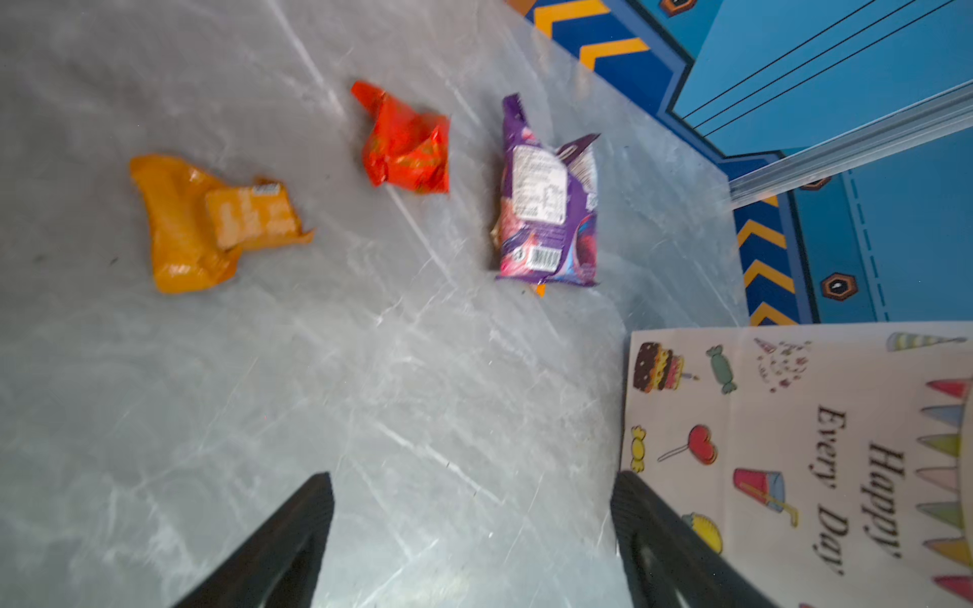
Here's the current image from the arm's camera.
What left-right and up-down translation of the end effector aligns it with the purple packet at [543, 211], leaving depth alone?
Jog 0.062 m to the right and 0.019 m up.
What move in the plane normal to the approach direction makes the tool tip face the crumpled red packet at [408, 145] head-on?
I'd say 0.045 m to the left and 0.069 m up.
Up-down offset from the TCP line to the crumpled orange packet at [211, 221], per the wrist camera?
The crumpled orange packet at [211, 221] is 0.039 m up.
Determine the left-right offset of the crumpled orange packet at [211, 221] from the fingertips.
Should be 0.143 m to the left.
Distance the end effector must still advance to draw even with the crumpled orange packet at [211, 221]?
Roughly 0.126 m ahead of the tips.
